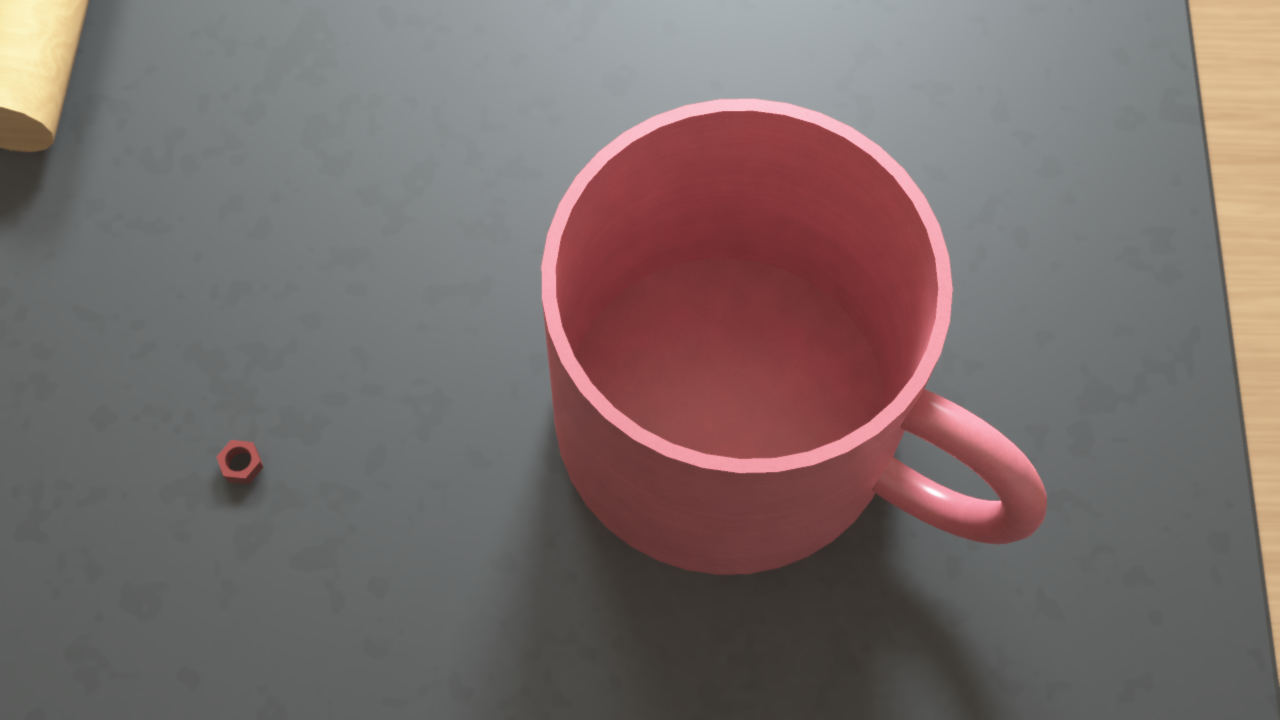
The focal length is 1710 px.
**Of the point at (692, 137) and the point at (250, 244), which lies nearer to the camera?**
the point at (692, 137)

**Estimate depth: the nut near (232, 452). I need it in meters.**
0.43 meters

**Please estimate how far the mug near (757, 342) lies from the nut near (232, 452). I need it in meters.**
0.14 meters

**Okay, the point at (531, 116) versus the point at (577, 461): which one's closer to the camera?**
the point at (577, 461)

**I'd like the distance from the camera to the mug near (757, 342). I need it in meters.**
0.44 meters

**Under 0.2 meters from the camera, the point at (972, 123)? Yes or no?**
no

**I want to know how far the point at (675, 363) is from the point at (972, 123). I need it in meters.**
0.11 meters

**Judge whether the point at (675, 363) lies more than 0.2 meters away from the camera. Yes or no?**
yes

